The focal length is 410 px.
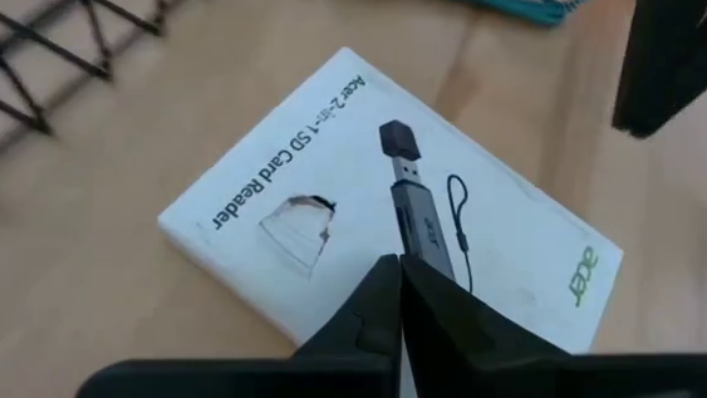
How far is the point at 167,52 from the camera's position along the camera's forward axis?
0.140m

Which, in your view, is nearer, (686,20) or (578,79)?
(686,20)

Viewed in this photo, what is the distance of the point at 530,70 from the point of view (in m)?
0.174

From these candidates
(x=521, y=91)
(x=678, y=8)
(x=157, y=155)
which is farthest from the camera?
(x=521, y=91)

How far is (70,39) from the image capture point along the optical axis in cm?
13.4

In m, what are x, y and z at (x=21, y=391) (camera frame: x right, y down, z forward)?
(-0.079, 0.046, 0.097)

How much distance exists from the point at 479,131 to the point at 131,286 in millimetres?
128

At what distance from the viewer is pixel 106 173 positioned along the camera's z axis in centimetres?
12.0

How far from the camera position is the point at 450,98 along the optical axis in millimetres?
158

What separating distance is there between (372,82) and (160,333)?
0.332 feet

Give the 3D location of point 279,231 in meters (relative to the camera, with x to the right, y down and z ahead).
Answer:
(-0.021, 0.009, 0.113)

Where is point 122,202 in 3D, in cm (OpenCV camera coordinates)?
(-6.7, 0.1, 11.8)

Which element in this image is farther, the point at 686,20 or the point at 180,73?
the point at 180,73

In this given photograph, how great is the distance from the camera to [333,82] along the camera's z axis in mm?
138

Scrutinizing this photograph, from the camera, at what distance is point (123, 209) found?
4.62 inches

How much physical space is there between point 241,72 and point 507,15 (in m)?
0.125

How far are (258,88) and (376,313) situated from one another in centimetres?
9.9

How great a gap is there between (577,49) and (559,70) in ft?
0.064

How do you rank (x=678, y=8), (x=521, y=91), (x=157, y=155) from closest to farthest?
(x=678, y=8), (x=157, y=155), (x=521, y=91)

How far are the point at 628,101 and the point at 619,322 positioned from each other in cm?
7.6

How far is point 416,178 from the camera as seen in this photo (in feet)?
0.421

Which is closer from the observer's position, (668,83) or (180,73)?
(668,83)

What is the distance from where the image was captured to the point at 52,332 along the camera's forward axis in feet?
0.335
